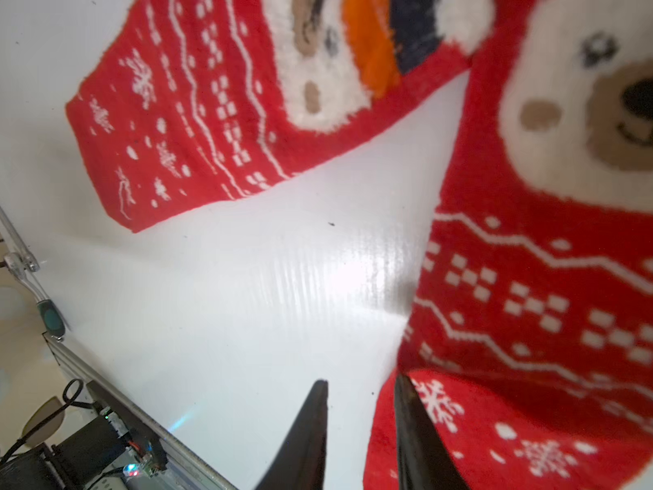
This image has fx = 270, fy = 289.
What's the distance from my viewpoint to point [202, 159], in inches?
about 4.9 in
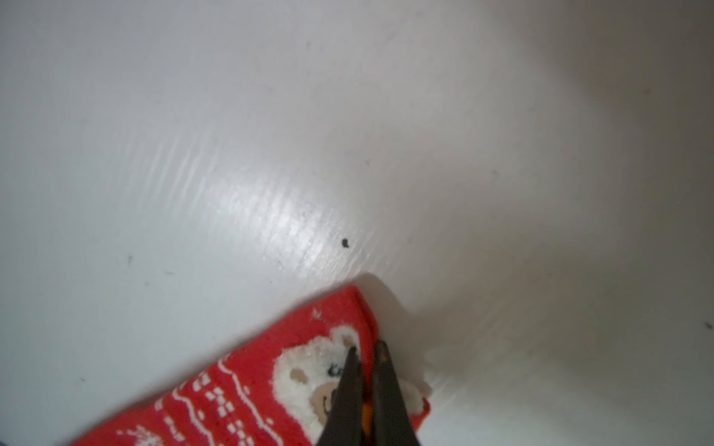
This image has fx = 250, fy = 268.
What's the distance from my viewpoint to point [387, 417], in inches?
about 2.5 in
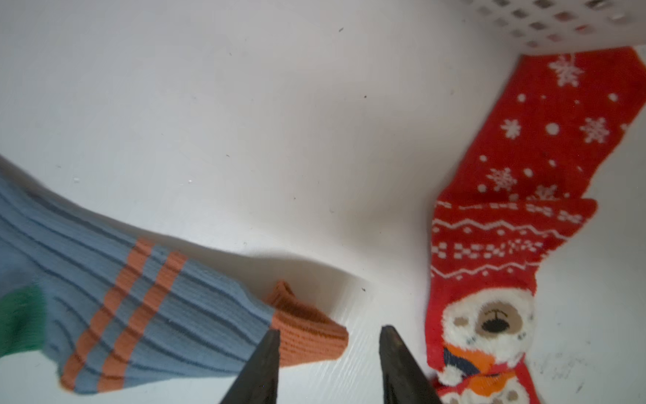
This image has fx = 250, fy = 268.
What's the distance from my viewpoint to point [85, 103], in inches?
about 5.0 in
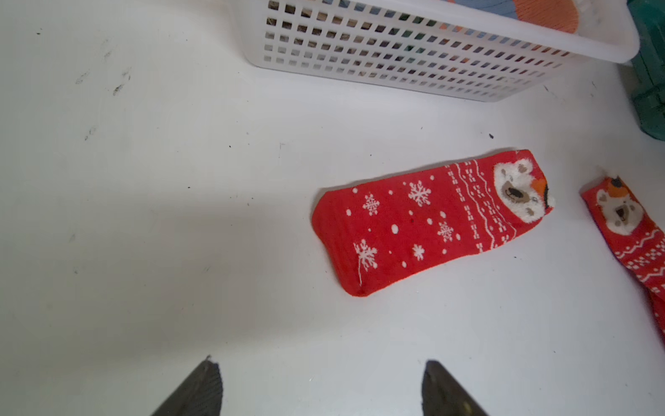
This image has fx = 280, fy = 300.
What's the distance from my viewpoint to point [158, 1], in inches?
about 9.5 in
